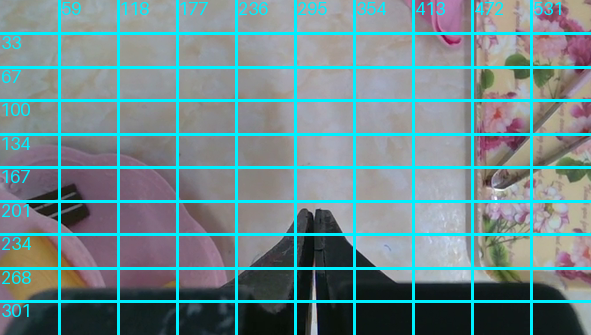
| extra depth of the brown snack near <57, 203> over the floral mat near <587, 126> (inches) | 2.1 |
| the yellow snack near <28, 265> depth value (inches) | 8.7 |
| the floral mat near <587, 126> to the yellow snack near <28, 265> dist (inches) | 15.1 |
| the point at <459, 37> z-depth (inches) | 10.4 |
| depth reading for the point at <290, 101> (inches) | 12.3 |
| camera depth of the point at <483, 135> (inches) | 11.2 |
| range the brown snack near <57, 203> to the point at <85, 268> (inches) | 5.1 |
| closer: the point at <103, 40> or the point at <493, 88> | point at <493, 88> |
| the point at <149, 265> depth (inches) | 12.8 |
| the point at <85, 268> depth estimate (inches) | 8.7 |
